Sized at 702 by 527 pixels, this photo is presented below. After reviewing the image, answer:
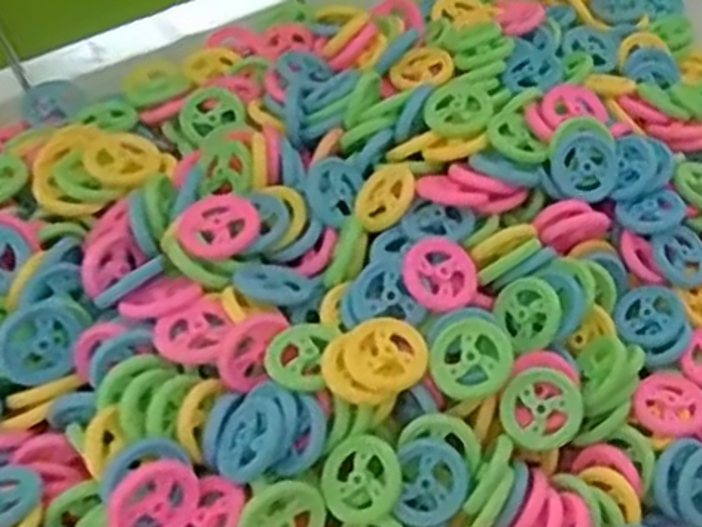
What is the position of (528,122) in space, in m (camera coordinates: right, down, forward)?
(0.078, -0.061, 0.403)

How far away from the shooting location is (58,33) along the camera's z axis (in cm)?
53.0

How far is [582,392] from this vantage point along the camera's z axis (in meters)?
0.344

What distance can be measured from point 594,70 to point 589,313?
0.140 metres

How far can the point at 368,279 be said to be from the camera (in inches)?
14.77

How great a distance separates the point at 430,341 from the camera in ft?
1.157

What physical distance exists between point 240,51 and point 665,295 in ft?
0.870

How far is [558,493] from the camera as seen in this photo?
0.336 metres

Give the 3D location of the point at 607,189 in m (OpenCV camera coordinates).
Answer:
(0.109, -0.031, 0.387)

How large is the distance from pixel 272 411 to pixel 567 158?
0.156 meters

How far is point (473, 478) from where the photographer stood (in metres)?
0.340

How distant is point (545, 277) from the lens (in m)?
0.365

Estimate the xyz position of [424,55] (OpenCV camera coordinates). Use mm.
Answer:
(37, -98, 447)

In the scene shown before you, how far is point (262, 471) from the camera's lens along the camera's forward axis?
0.347 m

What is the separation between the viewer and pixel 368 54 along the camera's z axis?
0.466m
